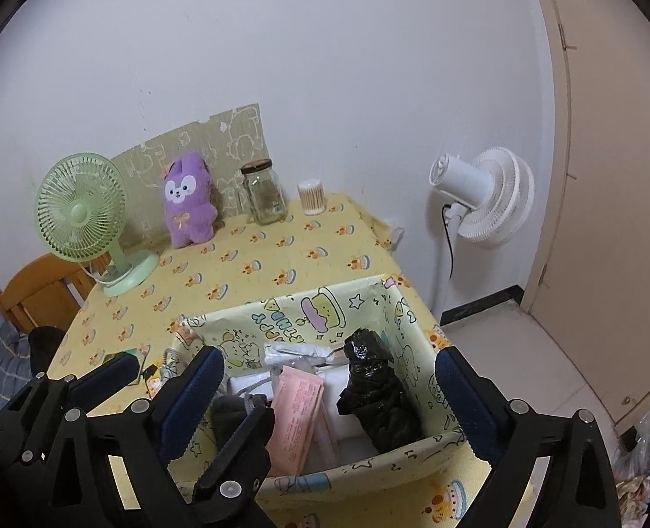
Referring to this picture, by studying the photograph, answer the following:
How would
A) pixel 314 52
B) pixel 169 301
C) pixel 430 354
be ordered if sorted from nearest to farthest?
pixel 430 354
pixel 169 301
pixel 314 52

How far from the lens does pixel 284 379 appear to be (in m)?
0.20

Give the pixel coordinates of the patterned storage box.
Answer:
(375, 455)

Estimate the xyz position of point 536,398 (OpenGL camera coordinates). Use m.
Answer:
(0.854, -0.534, -0.750)

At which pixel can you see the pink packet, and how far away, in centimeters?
(298,415), 17.7 centimeters

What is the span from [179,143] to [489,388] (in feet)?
2.45

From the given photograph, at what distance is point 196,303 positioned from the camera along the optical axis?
16.13 inches

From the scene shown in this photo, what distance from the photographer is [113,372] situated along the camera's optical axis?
111 mm

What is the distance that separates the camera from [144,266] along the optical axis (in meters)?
0.54

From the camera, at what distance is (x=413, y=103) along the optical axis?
0.63m

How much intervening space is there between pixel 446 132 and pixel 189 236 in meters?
0.76

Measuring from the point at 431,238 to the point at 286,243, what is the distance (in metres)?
0.57

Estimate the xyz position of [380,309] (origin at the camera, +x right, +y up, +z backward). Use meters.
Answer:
(0.051, -0.041, -0.244)

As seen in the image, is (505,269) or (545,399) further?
(505,269)

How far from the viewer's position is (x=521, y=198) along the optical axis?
49.8 centimetres

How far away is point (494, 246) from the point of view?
0.61 m

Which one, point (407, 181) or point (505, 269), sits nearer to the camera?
point (407, 181)

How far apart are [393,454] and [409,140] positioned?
762 mm

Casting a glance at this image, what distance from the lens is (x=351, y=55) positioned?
0.54 meters
